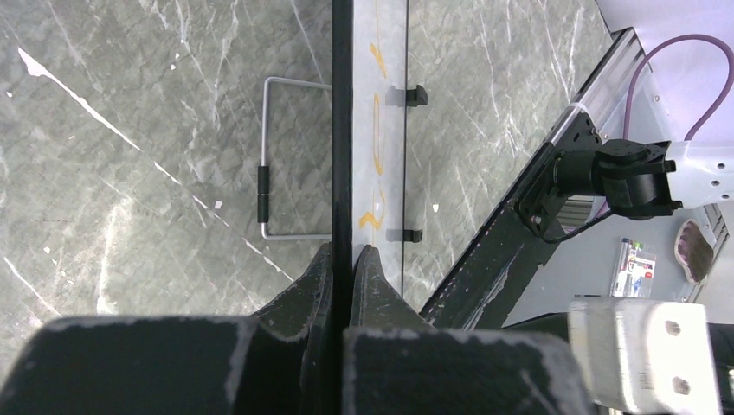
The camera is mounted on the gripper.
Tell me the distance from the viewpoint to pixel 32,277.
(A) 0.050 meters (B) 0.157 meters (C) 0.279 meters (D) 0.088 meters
C
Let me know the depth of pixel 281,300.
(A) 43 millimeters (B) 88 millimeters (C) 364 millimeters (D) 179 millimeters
B
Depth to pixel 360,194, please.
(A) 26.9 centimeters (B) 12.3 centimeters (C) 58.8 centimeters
B
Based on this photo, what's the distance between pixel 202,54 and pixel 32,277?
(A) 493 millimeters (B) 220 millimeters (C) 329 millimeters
B
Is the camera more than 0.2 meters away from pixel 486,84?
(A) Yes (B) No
A
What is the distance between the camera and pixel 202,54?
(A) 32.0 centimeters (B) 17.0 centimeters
A
